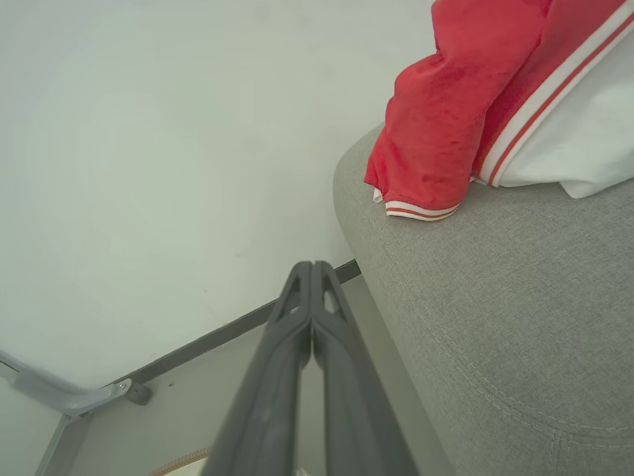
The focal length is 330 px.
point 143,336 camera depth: 0.82 metres
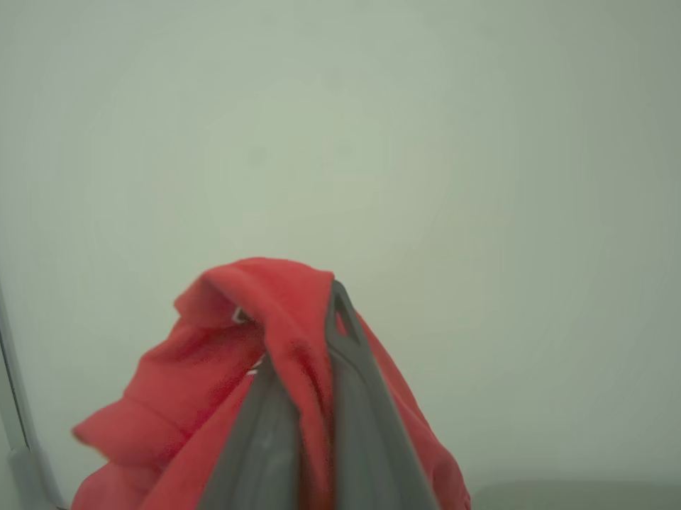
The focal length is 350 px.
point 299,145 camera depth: 0.51 metres
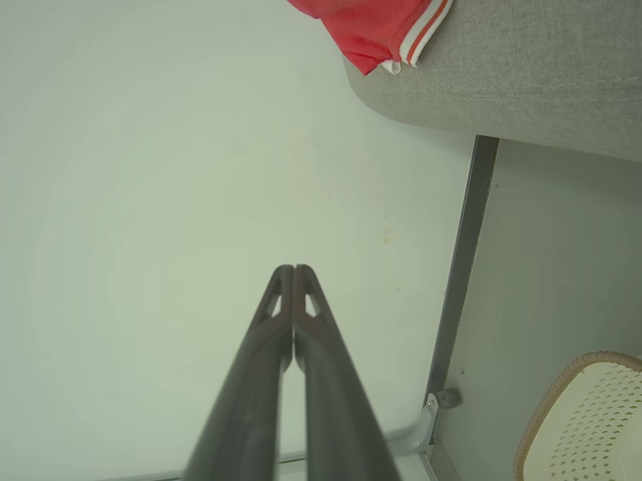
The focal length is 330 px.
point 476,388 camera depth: 0.76 metres
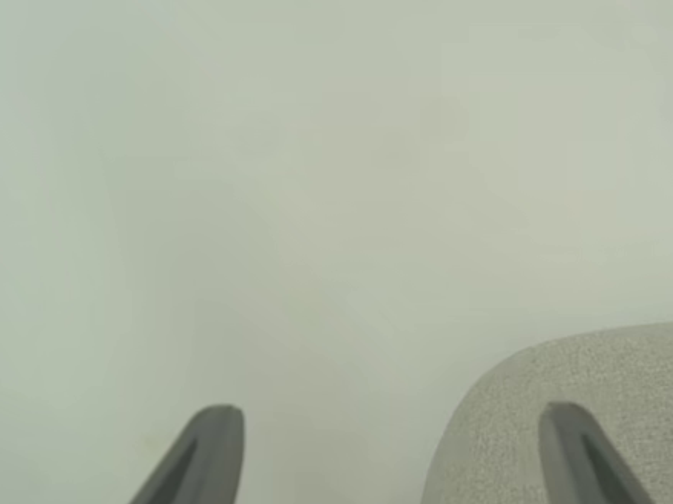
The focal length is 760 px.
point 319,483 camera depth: 0.60 metres
